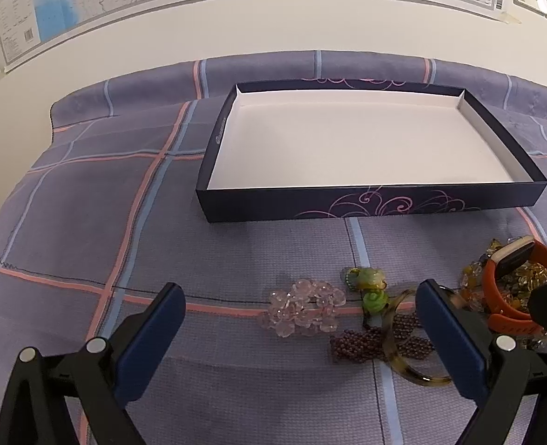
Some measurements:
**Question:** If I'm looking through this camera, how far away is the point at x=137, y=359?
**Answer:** 0.072m

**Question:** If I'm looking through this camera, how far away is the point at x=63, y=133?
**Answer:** 0.350m

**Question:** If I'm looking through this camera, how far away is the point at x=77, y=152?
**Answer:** 0.291m

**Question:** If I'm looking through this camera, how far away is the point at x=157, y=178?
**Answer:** 0.245m

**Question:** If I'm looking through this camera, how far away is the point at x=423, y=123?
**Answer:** 0.276m

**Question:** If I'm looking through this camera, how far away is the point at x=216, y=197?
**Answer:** 0.190m

